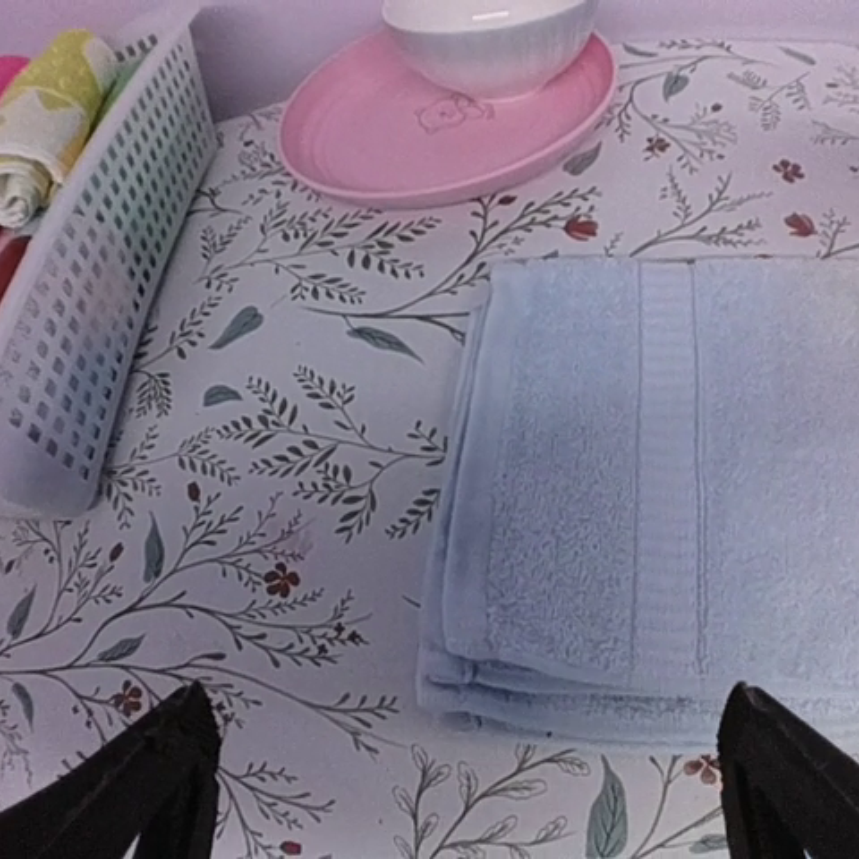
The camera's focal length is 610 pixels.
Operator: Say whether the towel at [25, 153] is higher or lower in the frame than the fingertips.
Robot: higher
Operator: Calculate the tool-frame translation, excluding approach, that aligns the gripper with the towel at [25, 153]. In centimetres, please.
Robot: 22.7 centimetres left, 10.9 centimetres up
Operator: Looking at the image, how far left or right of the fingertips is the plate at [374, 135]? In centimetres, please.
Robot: 5.6 centimetres left
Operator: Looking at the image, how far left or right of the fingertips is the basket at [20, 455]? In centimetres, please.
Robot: 17.7 centimetres left
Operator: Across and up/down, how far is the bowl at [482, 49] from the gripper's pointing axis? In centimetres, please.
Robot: 0.6 centimetres right, 13.8 centimetres up
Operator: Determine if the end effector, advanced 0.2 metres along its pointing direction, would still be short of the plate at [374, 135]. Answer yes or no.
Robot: yes
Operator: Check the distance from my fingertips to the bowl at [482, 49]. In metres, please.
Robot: 0.286 metres
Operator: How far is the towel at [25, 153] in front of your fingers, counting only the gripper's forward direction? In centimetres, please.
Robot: 20.8 centimetres
